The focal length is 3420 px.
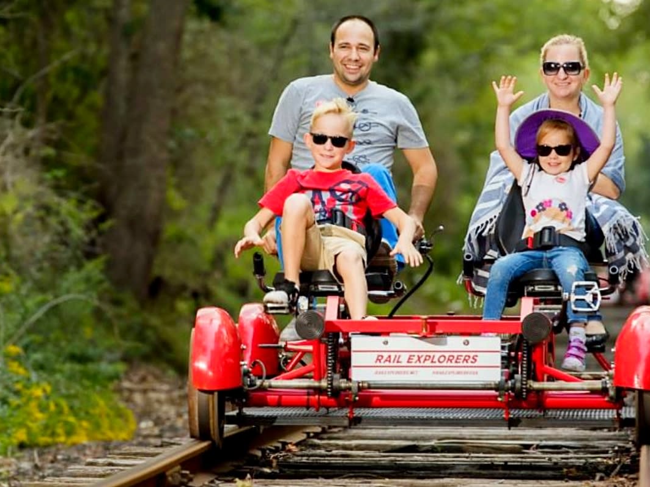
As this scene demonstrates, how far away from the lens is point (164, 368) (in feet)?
113

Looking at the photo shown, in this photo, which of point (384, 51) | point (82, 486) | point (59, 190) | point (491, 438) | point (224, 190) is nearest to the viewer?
point (82, 486)

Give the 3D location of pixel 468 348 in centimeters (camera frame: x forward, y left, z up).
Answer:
(1565, -66, -48)

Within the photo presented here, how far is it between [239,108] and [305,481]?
2974 centimetres

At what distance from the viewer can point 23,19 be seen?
1389 inches

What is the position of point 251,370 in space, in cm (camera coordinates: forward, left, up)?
(1675, 36, -62)

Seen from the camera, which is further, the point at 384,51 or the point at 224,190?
the point at 384,51

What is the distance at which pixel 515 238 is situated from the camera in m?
17.0

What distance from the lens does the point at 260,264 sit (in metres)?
16.6

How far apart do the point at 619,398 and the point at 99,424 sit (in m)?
9.43

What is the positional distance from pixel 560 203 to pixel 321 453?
87.8 inches

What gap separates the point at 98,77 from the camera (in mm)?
39103

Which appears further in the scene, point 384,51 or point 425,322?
point 384,51

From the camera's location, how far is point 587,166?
16.7m

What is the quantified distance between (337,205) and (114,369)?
40.5 ft

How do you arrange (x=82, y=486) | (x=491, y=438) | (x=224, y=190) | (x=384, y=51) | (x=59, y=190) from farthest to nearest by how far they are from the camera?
1. (x=384, y=51)
2. (x=224, y=190)
3. (x=59, y=190)
4. (x=491, y=438)
5. (x=82, y=486)

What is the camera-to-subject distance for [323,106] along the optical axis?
16.6 metres

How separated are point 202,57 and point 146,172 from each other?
29.9ft

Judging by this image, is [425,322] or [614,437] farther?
[614,437]

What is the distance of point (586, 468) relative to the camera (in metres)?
17.0

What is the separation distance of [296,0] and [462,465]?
3585 centimetres

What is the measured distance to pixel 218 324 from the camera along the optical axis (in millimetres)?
16439

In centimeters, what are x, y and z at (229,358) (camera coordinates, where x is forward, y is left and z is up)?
(1628, 45, -55)
